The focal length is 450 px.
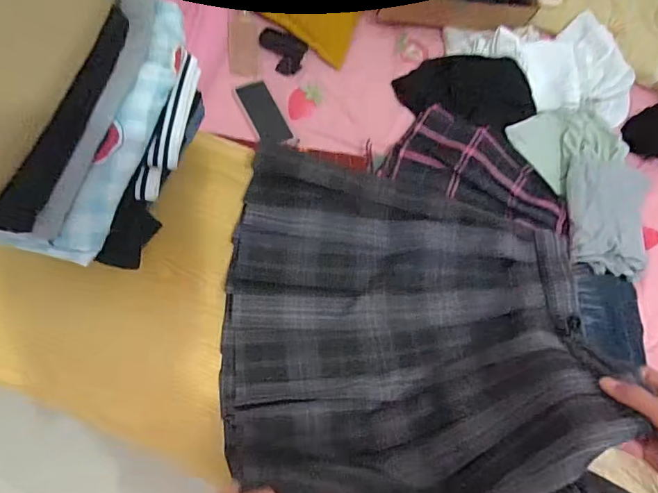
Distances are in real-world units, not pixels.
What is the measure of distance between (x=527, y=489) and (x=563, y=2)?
3.623 ft

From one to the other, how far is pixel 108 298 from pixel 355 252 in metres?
0.310

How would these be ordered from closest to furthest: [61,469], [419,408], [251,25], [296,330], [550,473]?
1. [550,473]
2. [419,408]
3. [296,330]
4. [251,25]
5. [61,469]

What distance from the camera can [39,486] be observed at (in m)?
1.374

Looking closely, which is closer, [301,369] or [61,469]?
[301,369]

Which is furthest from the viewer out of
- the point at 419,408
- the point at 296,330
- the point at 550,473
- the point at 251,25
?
the point at 251,25

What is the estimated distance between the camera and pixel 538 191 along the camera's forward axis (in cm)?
96.0

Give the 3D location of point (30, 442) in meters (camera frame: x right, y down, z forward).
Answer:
(-0.927, 0.609, 1.353)

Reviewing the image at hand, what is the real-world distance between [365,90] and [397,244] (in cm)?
55.9

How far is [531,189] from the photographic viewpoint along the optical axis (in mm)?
957

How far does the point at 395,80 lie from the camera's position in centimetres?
102.7

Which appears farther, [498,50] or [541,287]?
[498,50]

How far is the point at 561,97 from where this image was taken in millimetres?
1012

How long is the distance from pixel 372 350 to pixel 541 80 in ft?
2.685

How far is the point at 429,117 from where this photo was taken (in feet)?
3.236

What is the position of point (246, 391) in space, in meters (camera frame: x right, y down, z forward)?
(-0.096, 0.167, 0.515)

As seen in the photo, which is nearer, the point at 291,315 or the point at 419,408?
the point at 419,408

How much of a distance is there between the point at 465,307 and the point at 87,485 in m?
1.474

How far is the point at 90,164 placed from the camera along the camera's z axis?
40.0 cm

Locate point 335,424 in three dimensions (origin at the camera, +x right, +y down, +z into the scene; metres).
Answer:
(0.007, 0.194, 0.493)

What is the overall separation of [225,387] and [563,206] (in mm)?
773

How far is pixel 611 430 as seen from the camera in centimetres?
36.9

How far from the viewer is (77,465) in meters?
1.417
